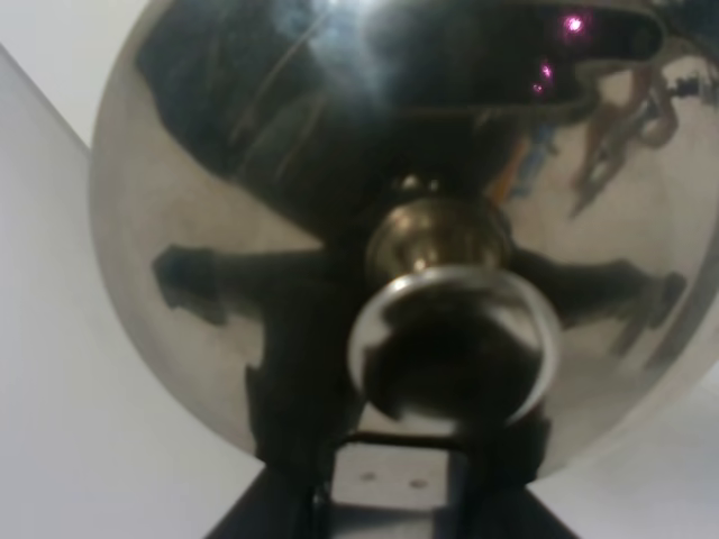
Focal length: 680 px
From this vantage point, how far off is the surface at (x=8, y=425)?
Approximately 30.1cm
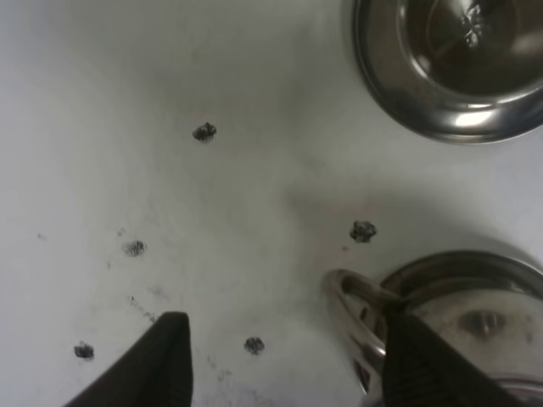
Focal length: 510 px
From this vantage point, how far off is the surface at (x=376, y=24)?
Approximately 20.1cm
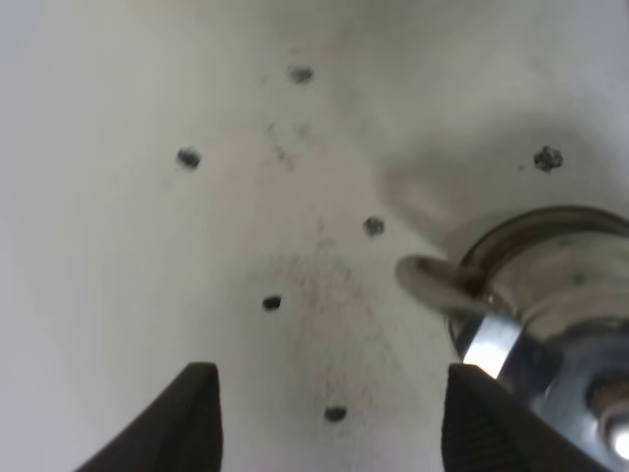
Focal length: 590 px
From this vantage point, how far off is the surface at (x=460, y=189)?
Approximately 25.7cm
